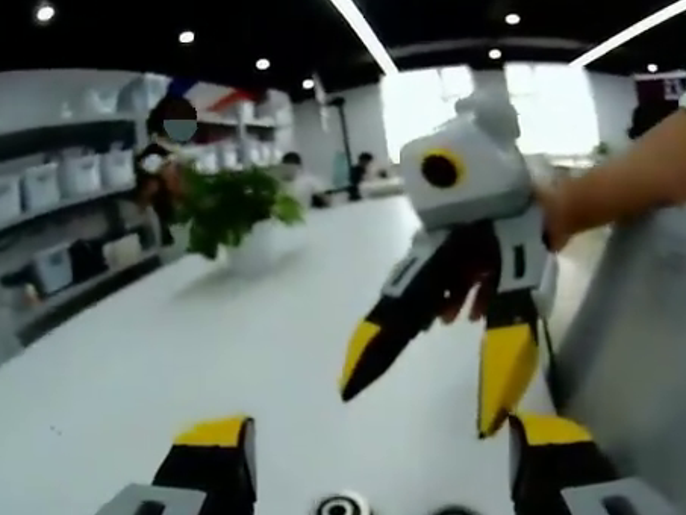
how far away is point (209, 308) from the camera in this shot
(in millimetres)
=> Point (209, 308) sits about 632 mm away.
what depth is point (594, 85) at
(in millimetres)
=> 3683 mm, roughly.
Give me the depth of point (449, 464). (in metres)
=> About 0.200 m from the camera.
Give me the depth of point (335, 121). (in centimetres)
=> About 507.5 cm from the camera.
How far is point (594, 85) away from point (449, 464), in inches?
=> Around 247.4 in.
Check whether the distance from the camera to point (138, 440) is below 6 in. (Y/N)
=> N
